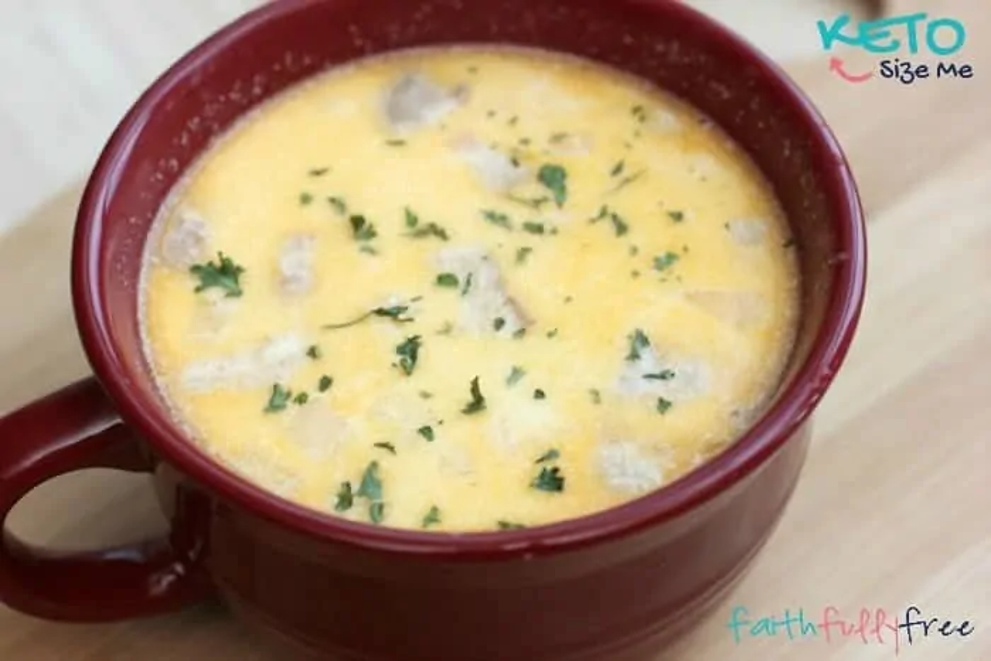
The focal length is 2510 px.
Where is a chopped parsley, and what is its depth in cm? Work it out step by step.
Position in the image: (377, 313)
Edges: (324, 326), (408, 310)
Apparent size = sqrt((408 - 324)^2 + (326 - 310)^2) = 86 px
True size ≈ 1.3 cm
Depth = focal length * true size / apparent size = 2510 * 1.3 / 86 = 37.9 cm
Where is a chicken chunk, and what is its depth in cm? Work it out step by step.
Position in the image: (248, 365)
Edges: (183, 382), (305, 351)
Apparent size = sqrt((305 - 183)^2 + (382 - 351)^2) = 126 px
True size ≈ 1.9 cm
Depth = focal length * true size / apparent size = 2510 * 1.9 / 126 = 37.8 cm
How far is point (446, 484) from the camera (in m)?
0.363
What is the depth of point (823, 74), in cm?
46.8
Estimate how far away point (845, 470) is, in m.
0.411
